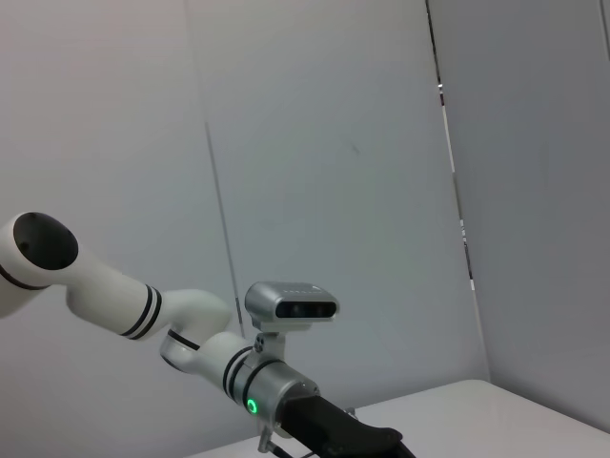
[request] How far from the camera would you say the surface at (585, 222) is?
[reply] 76.5 cm
[request] How far is the surface at (585, 222) to the surface at (415, 241)?
[reply] 31.1 cm
[request] What's the distance to the surface at (491, 348) from the camera position?
[reply] 103.2 cm
[request] Depth check: which is nearer the camera, the surface at (397, 334) or the surface at (57, 368)?
[reply] The surface at (57, 368)
[request] Please tell me the depth of the surface at (77, 158) as seen from the camera.
[reply] 84.6 cm
